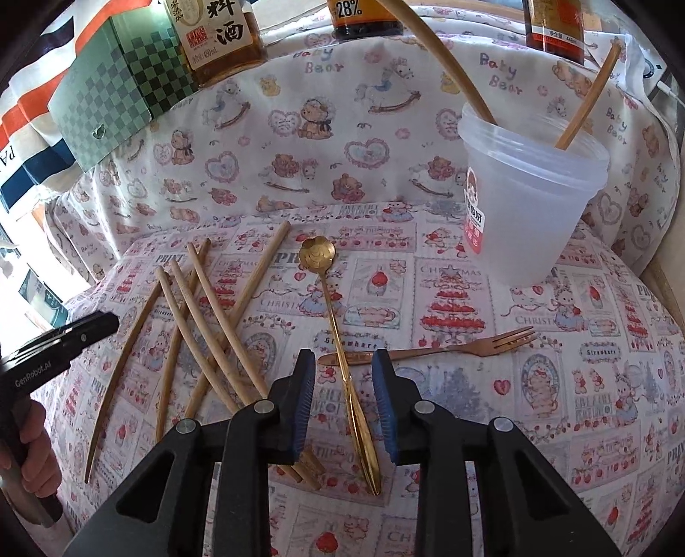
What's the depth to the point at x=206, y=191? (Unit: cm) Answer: About 23.7 cm.
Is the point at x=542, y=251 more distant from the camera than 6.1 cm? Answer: Yes.
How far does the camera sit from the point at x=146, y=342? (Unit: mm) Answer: About 185 mm.
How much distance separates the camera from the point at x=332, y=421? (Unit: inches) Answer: About 5.0 in.
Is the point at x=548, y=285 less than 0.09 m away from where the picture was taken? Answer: No.
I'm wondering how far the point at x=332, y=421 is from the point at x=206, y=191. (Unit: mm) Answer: About 247 mm.
